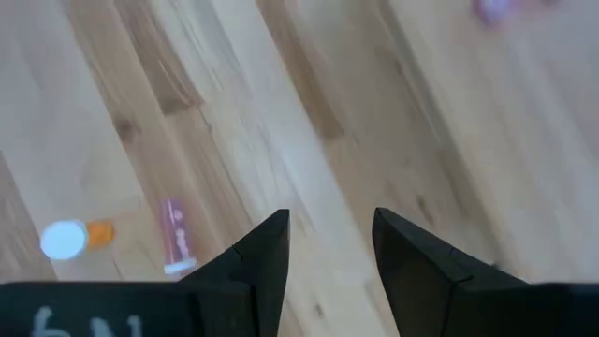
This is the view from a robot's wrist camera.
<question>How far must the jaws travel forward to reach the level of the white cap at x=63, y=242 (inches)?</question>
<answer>2.9</answer>
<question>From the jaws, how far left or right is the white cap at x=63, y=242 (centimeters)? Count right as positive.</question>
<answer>-17.1</answer>
